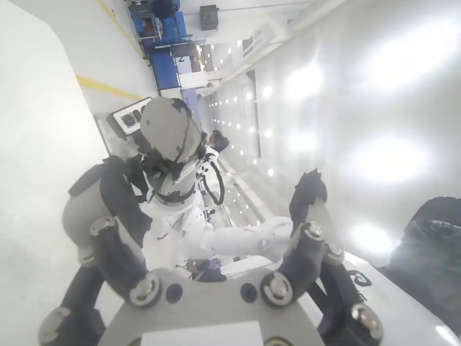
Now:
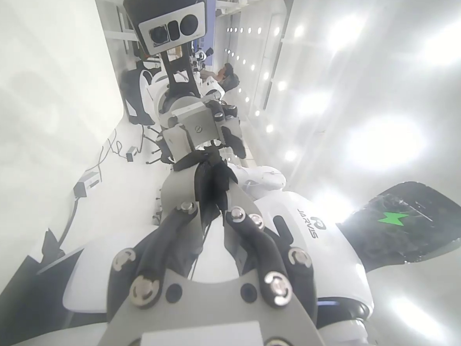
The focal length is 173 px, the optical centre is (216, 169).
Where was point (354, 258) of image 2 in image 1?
[426, 318]
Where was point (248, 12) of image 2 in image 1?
[222, 90]
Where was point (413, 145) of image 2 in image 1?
[417, 153]
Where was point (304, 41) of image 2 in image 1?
[274, 97]
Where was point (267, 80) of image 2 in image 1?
[254, 133]
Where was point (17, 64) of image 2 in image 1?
[18, 187]
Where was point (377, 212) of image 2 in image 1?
[420, 243]
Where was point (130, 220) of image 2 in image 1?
hidden
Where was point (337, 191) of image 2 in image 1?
[367, 218]
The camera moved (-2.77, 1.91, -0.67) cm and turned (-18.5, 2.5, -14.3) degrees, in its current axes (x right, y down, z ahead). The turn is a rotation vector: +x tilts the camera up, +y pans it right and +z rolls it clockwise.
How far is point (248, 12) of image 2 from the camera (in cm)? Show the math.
Match in image 1: (222, 90)
Lens distortion: small
Without the rotation = (222, 90) rotated by (18.5, -2.5, 14.3) degrees = (247, 13)
Shift in x = 247 − 248 = -1 px, too small to triangulate
Depth by eye ≈ 597.0 cm
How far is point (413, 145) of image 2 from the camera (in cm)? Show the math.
Match in image 1: (417, 153)
Lens distortion: small
Without the rotation = (417, 153) rotated by (18.5, -2.5, 14.3) degrees = (411, 147)
Shift in x = 411 − 413 = -2 px, too small to triangulate
Depth by eye ≈ 312.4 cm
